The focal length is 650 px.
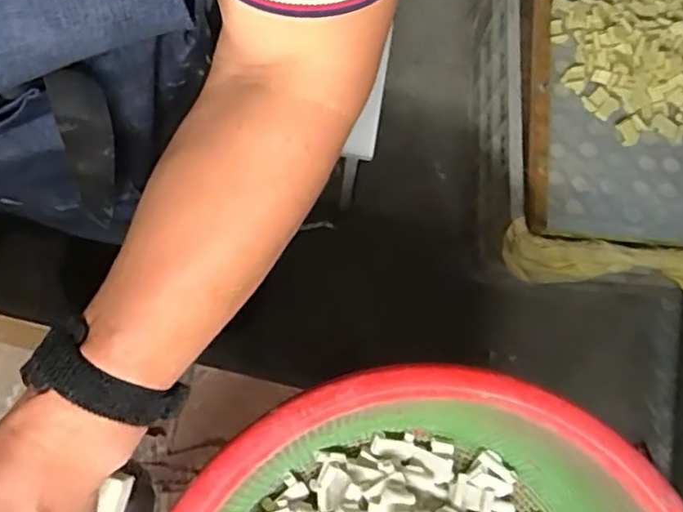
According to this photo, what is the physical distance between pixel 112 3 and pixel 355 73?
111 mm

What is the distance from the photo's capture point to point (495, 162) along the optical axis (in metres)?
1.130

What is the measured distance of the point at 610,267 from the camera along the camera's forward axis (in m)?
1.018

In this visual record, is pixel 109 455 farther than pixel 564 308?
No

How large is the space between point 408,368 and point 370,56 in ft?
0.890

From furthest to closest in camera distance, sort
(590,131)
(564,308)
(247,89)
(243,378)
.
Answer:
1. (564,308)
2. (590,131)
3. (243,378)
4. (247,89)

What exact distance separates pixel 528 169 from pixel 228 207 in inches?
29.75

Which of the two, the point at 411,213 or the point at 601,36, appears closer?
the point at 601,36

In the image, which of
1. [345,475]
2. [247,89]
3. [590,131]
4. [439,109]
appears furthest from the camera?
[439,109]

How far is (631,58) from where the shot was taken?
1.010 m

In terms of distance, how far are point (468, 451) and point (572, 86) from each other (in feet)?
2.134

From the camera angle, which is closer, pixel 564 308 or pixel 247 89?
pixel 247 89

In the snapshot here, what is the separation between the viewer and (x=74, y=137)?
0.414m

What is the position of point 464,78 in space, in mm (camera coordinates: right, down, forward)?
(262, -379, 1370)

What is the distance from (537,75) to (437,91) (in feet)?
1.432

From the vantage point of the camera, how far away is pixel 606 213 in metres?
0.967

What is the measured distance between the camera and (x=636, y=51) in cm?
100.1

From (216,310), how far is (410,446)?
345 mm

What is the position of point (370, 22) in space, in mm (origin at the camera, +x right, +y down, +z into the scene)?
(13, -103, 280)

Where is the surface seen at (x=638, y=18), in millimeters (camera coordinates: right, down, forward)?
(473, -380, 1022)

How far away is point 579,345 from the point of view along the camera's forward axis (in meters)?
1.244

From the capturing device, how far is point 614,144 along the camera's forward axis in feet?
3.289

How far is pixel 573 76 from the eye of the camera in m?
1.027
